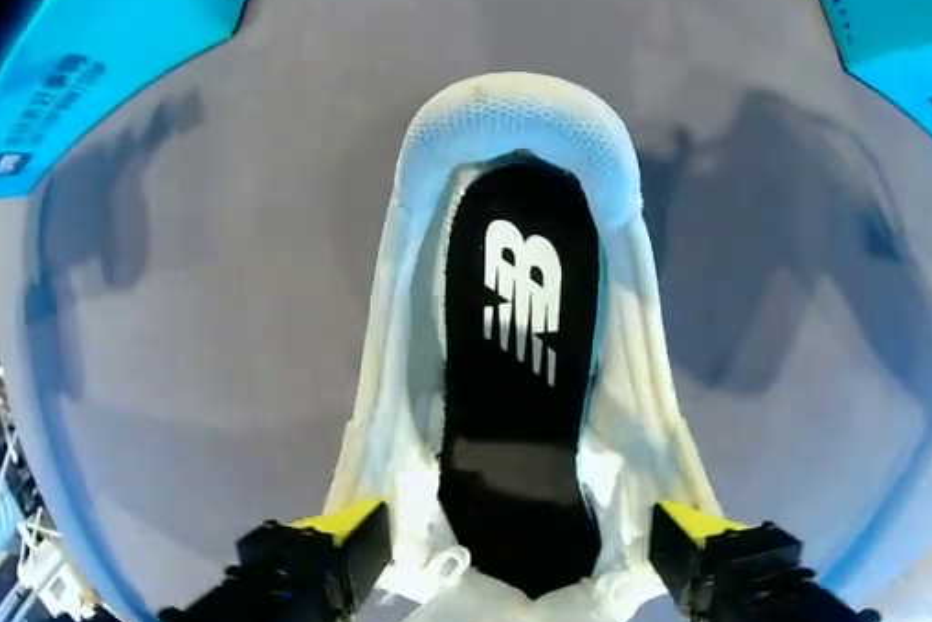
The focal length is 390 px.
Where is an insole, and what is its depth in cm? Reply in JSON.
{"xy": [523, 239], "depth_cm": 12.8}
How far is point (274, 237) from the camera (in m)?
0.157
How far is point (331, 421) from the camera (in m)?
0.187
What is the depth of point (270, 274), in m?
0.162
